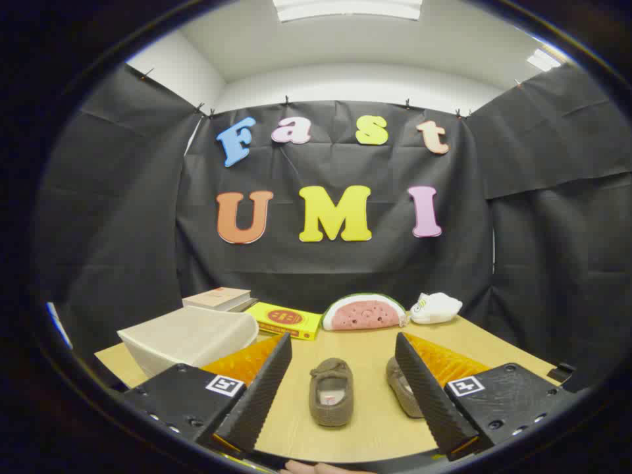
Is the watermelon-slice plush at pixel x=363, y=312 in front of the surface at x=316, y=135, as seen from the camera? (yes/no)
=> Yes.
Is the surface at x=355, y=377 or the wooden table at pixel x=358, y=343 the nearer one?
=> The surface at x=355, y=377.
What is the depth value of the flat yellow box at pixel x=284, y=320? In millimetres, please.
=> 668 mm.
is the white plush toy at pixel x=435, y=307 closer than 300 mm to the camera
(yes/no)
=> No.
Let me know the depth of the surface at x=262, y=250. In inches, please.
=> 42.3 in.
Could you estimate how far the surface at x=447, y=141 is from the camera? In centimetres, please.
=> 102.6 cm.
